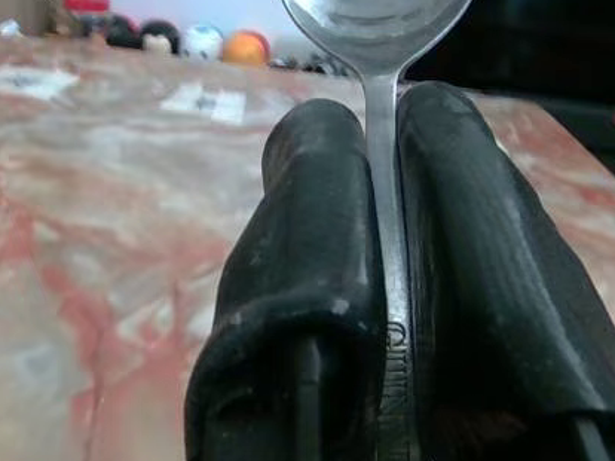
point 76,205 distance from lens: 432mm
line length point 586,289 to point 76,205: 413mm
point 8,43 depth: 835mm
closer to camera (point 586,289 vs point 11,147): point 586,289
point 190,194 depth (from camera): 470mm
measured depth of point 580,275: 73mm
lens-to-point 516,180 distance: 78mm
